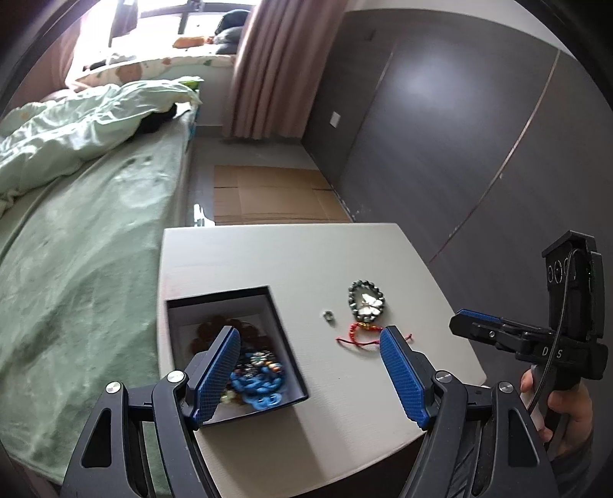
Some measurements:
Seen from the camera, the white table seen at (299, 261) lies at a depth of 341 millimeters.
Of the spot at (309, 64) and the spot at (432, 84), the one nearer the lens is the spot at (432, 84).
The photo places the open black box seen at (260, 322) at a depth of 247 millimeters.
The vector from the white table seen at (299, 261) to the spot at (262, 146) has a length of 1497 millimeters.
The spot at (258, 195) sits 1150 millimeters from the camera.
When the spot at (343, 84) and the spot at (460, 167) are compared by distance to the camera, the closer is the spot at (460, 167).
